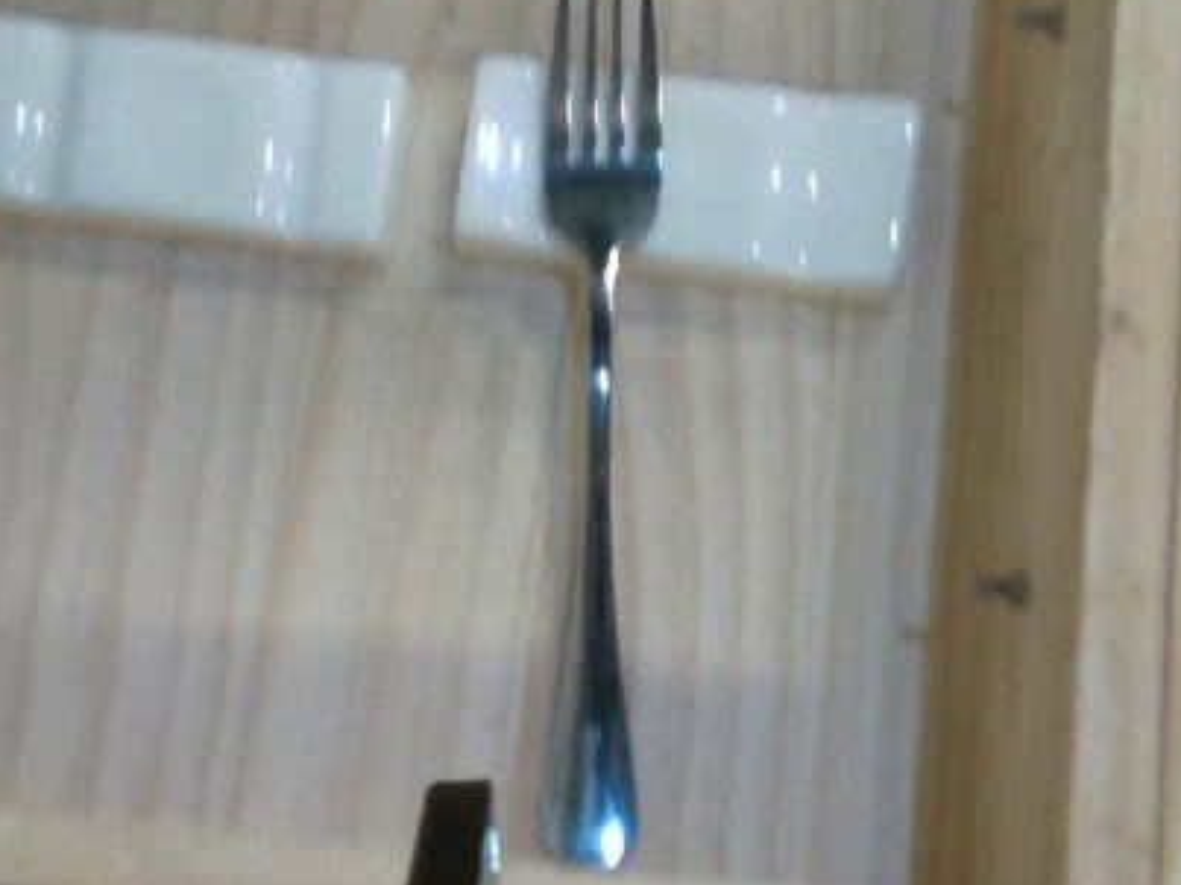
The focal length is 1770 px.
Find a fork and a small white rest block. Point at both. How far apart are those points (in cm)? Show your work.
Fork: pixel (602, 186), depth ≈ 39.8 cm
Small white rest block: pixel (159, 133), depth ≈ 41.4 cm
Offset in the image plane ≈ 10.4 cm
Depth offset = 41.4 − 39.8 = 1.6 cm
Straight-line distance = √(offset in the image plane² + depth offset²) = √(10.4² + 1.6²) = 10.5 cm
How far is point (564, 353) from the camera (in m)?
0.415
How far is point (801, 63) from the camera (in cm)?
42.7
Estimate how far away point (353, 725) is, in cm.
40.1
